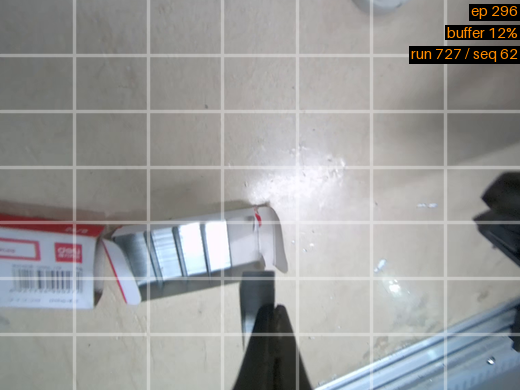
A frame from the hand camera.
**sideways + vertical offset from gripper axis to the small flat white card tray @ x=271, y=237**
0.1 cm right, then 0.3 cm up

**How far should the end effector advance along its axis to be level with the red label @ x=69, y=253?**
1.8 cm

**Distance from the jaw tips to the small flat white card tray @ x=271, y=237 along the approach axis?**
4.6 cm

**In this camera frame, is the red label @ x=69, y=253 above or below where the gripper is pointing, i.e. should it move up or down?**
up

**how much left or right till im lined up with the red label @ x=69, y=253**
8.7 cm left

